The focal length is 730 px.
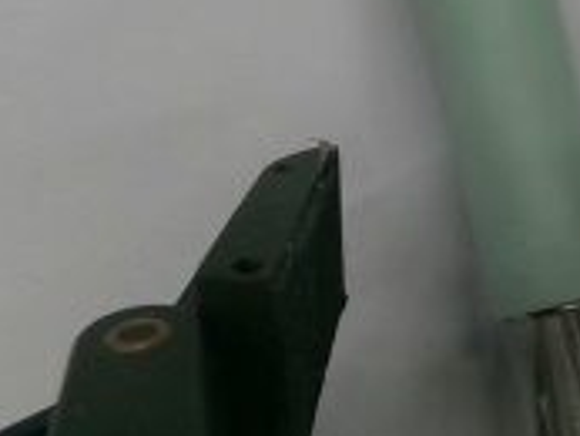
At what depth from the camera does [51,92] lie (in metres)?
0.14

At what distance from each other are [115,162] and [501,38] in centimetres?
7.5

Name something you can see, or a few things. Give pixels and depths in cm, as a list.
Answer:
- whisk (501, 78): 9.1 cm

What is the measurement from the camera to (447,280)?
0.13 metres

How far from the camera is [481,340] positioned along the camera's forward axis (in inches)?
4.90

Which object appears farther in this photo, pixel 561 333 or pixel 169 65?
pixel 169 65

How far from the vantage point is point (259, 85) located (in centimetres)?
13.4

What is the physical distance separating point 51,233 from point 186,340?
77mm

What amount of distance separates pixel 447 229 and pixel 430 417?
0.03m

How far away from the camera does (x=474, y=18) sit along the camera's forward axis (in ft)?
0.31

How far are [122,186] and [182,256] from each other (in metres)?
0.02

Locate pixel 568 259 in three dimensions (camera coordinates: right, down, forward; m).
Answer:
(0.034, 0.005, 0.086)

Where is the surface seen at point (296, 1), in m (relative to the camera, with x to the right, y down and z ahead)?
(0.001, -0.040, 0.134)

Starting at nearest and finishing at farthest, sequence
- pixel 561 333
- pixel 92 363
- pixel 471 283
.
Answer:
1. pixel 92 363
2. pixel 561 333
3. pixel 471 283

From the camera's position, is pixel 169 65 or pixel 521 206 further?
pixel 169 65

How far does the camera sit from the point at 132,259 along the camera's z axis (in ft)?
0.45

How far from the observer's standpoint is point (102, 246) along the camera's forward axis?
13.7 cm

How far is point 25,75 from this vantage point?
0.463 ft
